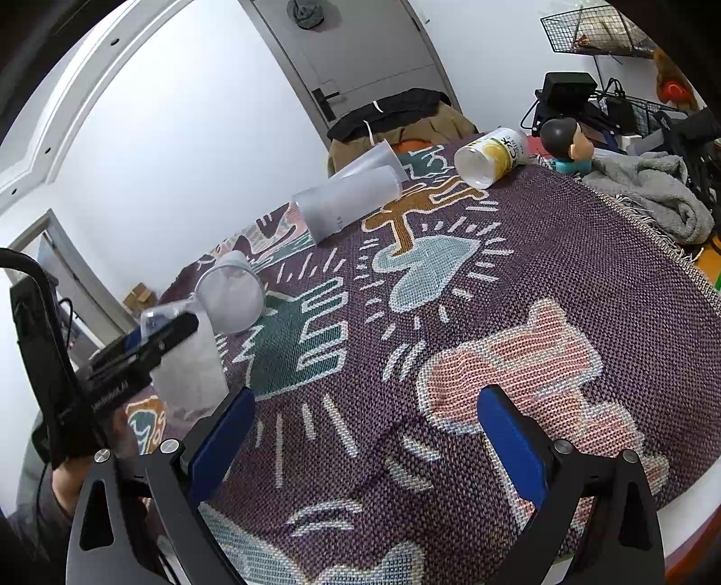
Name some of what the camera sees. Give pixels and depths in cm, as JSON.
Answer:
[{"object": "cup", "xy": [189, 365], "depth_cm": 18.3}]

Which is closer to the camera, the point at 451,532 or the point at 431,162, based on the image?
the point at 451,532

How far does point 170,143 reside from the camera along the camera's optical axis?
4.261ft

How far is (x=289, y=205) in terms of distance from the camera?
521 mm

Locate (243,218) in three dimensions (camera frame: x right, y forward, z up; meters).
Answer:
(-0.857, 1.757, 0.639)

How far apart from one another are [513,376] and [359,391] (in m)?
0.099

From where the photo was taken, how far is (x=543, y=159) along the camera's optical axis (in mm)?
285

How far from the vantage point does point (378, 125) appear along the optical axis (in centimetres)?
88.7

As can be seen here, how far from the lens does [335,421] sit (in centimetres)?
17.5

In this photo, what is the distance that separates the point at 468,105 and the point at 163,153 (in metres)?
2.020

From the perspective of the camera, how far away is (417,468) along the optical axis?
12.4cm

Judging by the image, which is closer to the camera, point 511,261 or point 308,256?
point 511,261

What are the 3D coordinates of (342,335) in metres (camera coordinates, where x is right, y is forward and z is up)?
(-0.019, 0.233, -0.022)

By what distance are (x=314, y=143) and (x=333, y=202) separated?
1.450m

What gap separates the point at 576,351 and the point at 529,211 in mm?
173

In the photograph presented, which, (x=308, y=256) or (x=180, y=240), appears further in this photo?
(x=180, y=240)

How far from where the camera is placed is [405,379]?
0.160 meters

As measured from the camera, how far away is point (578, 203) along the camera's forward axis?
0.202 meters
